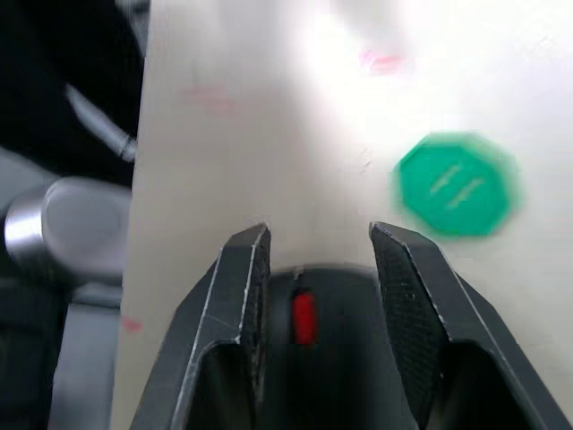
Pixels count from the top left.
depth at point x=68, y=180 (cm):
30.4
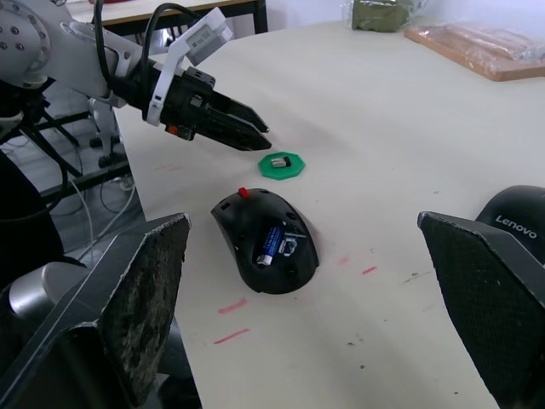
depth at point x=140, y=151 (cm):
39.9
